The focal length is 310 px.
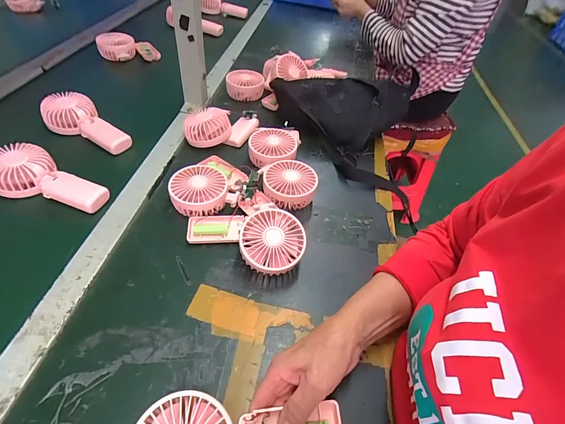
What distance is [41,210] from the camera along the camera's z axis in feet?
1.480

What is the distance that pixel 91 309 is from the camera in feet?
1.209

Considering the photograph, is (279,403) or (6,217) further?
(6,217)

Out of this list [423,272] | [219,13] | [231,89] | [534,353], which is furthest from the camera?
[219,13]

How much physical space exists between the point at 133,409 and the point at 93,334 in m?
0.097

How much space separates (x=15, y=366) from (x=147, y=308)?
0.426 ft

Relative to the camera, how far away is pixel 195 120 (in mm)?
568

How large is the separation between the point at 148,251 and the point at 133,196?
0.107 meters

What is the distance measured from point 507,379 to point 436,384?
42 millimetres

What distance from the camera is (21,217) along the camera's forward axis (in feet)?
1.447

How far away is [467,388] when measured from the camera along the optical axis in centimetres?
19.9

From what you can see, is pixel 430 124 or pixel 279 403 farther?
pixel 430 124

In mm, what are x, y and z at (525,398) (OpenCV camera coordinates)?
(144, 110, 184)

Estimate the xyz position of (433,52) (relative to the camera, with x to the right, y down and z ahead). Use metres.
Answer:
(0.458, -0.482, 0.937)

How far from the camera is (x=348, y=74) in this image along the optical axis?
0.872 meters

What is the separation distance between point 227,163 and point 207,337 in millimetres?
300

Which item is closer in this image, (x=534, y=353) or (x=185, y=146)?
(x=534, y=353)

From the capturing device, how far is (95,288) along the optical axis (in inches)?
15.16

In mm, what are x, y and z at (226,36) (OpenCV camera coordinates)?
(-182, -568, 1006)

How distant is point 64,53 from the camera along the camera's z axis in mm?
727

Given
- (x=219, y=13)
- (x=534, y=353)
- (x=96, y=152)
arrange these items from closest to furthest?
1. (x=534, y=353)
2. (x=96, y=152)
3. (x=219, y=13)

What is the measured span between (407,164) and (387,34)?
695 mm

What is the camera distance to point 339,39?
3.587 ft
